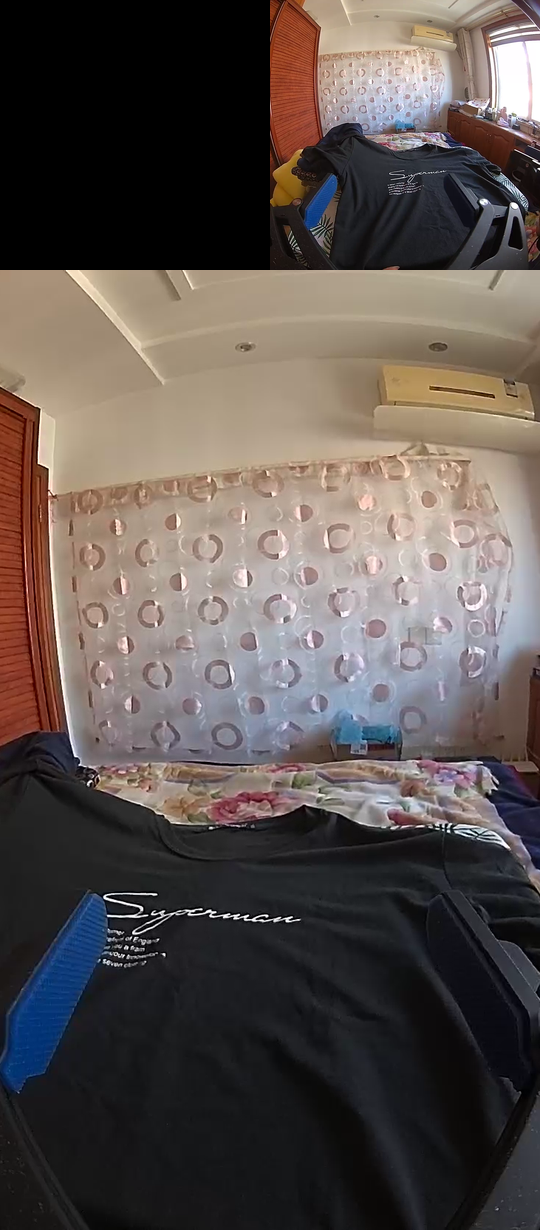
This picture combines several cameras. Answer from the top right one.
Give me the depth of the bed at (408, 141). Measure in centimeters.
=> approximately 138.8 cm
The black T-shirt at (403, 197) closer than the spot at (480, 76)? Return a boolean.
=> true
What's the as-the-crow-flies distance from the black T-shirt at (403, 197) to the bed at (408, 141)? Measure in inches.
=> approximately 42.7 in
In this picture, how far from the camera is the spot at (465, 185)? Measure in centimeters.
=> approximately 34.8 cm
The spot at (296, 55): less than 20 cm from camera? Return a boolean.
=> false
